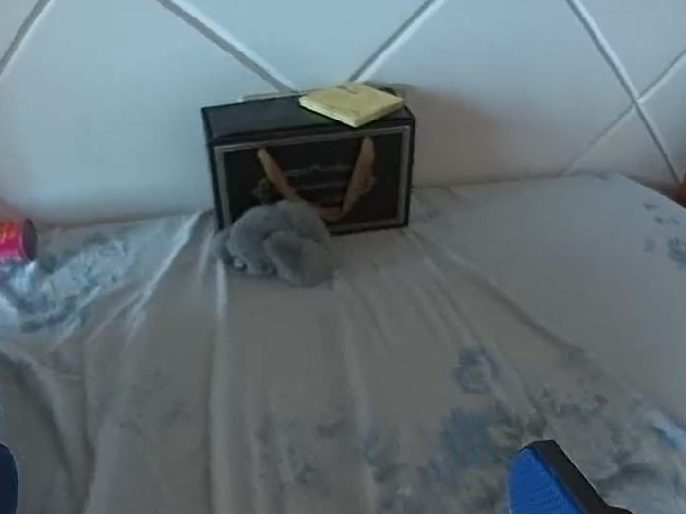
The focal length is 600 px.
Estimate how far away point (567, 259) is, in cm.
80.1
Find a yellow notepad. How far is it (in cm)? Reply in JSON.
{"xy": [352, 101], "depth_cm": 78.6}
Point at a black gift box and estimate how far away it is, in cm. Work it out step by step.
Location: (310, 169)
Edges: (208, 160), (413, 170)
Span in the image = sqrt((413 - 208)^2 + (170 - 160)^2) = 205 px
True span: about 28.5 cm
Depth = focal length * true span / span in the image = 600 * 28.5 / 205 = 83.4 cm
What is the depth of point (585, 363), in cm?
64.8
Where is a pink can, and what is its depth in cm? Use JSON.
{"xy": [5, 243], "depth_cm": 82.8}
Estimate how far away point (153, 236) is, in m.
0.904
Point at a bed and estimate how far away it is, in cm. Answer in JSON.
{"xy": [374, 432], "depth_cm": 60.7}
